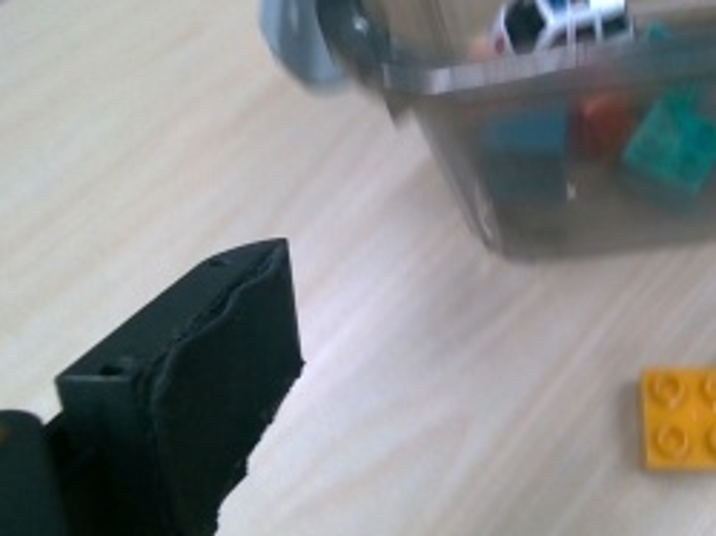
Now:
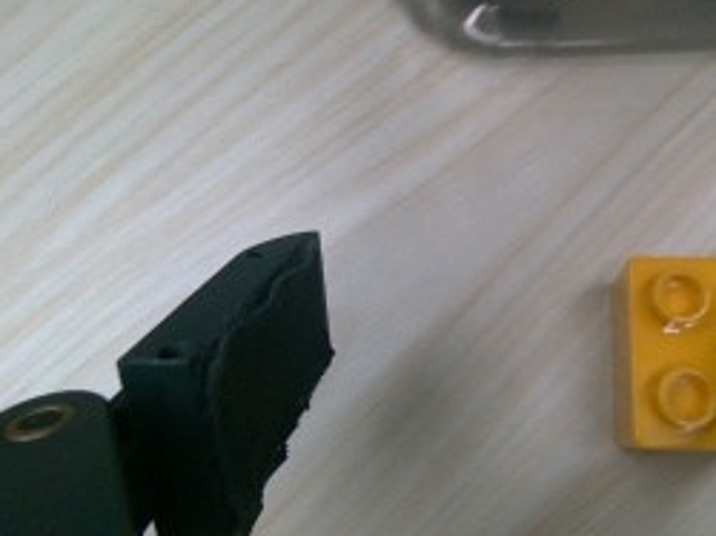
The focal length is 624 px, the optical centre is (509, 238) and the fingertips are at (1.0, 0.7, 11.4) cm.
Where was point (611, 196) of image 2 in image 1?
[607, 336]
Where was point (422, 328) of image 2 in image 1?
[505, 419]
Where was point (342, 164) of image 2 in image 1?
[451, 330]
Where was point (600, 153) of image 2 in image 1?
[597, 312]
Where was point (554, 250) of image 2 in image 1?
[577, 370]
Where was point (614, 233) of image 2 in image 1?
[609, 359]
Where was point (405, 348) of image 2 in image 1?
[496, 431]
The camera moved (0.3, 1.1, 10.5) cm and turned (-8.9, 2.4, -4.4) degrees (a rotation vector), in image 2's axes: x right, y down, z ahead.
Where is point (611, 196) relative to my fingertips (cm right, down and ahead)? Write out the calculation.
Match in image 1: (607, 336)
Lens distortion: small
Corrected for the turn = (607, 336) rotated by (8.9, -2.4, 4.4) degrees = (575, 244)
Parallax in y = 244 - 196 = 48 px
Pixels from centre = 244 - 238 = 6 px
Depth = (focal length * move down - pixels from centre * move ahead) / parallax = (624 * 1.1 - 6 * 10.5) / 48 = (686.4 - 63) / 48 = 623.4 / 48 = 13.0 cm
Right of the camera = (x - centre x) * depth / focal length = (611 - 509) * 13.0 / 624 = 2.1 cm
Down from the camera = (y - centre y) * depth / focal length = (196 - 238) * 13.0 / 624 = -0.9 cm
From the fingertips = (right, down, depth) - fingertips = (2.1, -0.9, 13.0) - (1.0, 0.7, 11.4) = (1.1, -1.6, 1.6) cm
Would closing now pinch that exact spot? no
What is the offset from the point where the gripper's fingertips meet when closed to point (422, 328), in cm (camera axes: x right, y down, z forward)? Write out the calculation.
Match in image 1: (505, 419)
Lens distortion: small
Corrected for the turn = (505, 419) rotated by (8.9, -2.4, 4.4) degrees = (470, 316)
Parallax in x = 470 - 422 = 48 px
Pixels from centre = 470 - 509 = -39 px
Depth = (focal length * move right - pixels from centre * move ahead) / parallax = (624 * 0.3 - (-39) * 10.5) / 48 = (187.2 - (-409.5)) / 48 = 596.7 / 48 = 12.4 cm
Right of the camera = (x - centre x) * depth / focal length = (422 - 509) * 12.4 / 624 = -1.7 cm
Down from the camera = (y - centre y) * depth / focal length = (328 - 238) * 12.4 / 624 = 1.8 cm
From the fingertips = (right, down, depth) - fingertips = (-1.7, 1.8, 12.4) - (1.0, 0.7, 11.4) = (-2.7, 1.1, 1.0) cm
Would closing now pinch that exact spot? maybe
